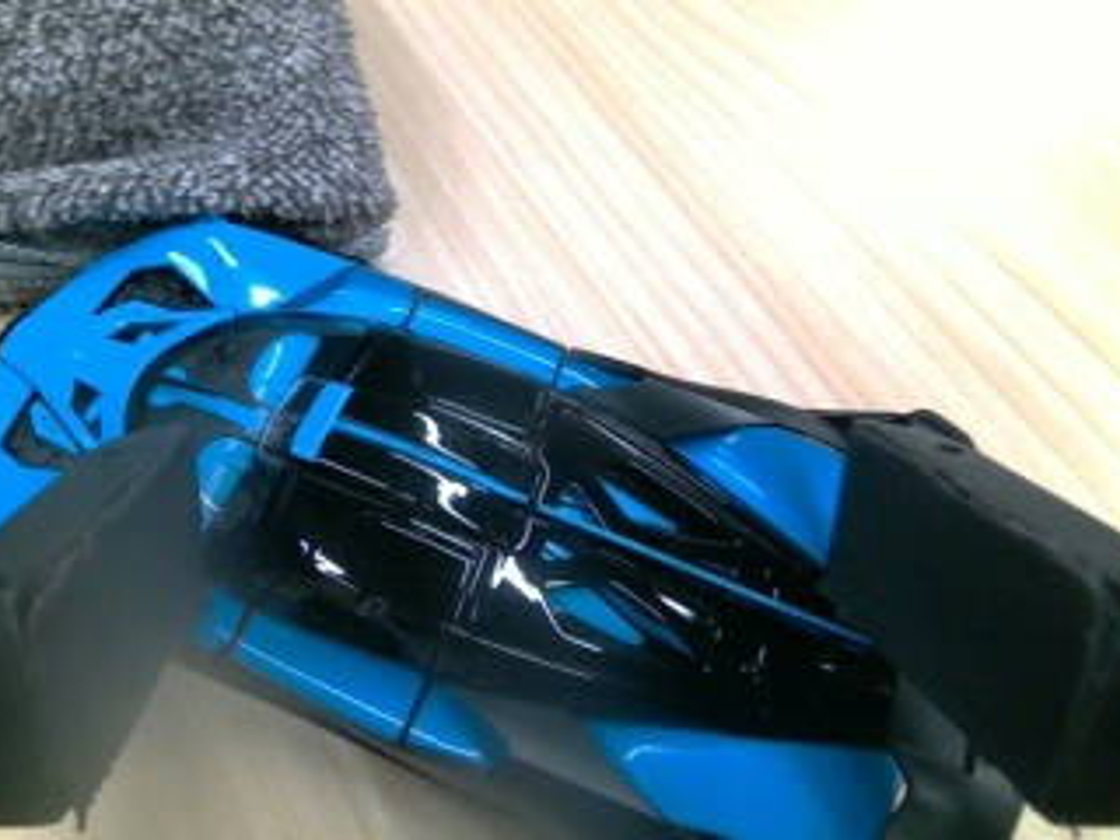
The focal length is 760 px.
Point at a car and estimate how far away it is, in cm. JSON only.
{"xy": [516, 519], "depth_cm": 10.0}
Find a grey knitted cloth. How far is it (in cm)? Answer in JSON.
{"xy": [89, 120], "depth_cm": 12.9}
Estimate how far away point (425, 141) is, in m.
0.171
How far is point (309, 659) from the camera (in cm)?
9.7
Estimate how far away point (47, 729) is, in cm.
6.1
